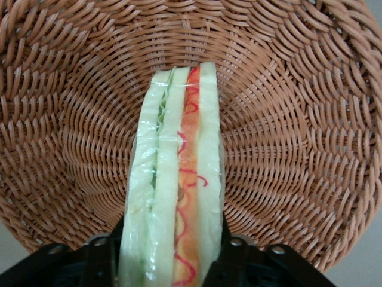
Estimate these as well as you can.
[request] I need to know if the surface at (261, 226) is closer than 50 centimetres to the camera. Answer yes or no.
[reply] Yes
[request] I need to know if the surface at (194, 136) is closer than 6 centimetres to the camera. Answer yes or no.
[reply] No
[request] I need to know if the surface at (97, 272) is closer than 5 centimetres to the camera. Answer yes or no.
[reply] No
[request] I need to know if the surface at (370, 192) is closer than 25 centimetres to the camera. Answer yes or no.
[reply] Yes
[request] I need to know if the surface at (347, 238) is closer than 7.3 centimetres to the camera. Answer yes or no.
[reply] No
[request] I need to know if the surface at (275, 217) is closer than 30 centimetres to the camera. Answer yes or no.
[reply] Yes
